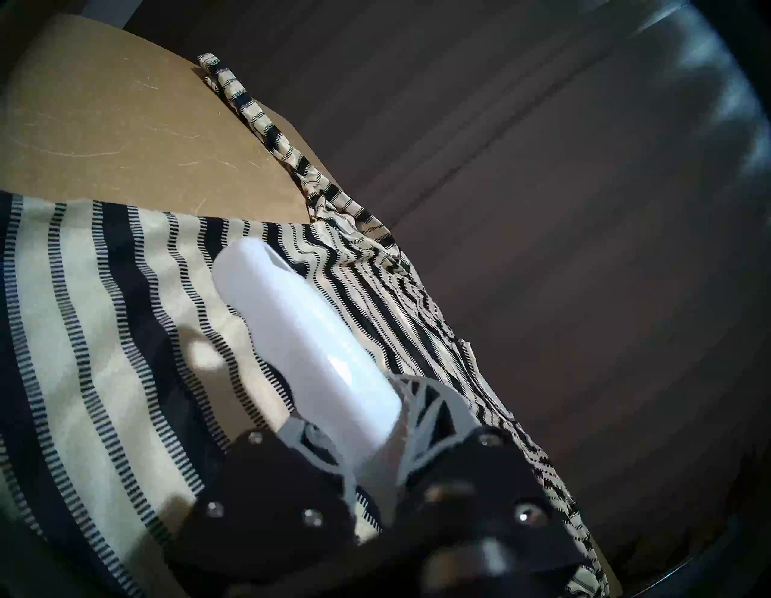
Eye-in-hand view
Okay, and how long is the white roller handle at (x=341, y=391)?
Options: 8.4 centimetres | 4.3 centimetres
8.4 centimetres

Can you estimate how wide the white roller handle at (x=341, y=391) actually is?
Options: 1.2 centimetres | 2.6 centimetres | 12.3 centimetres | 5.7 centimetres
2.6 centimetres

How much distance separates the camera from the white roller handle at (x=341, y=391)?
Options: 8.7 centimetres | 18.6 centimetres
8.7 centimetres

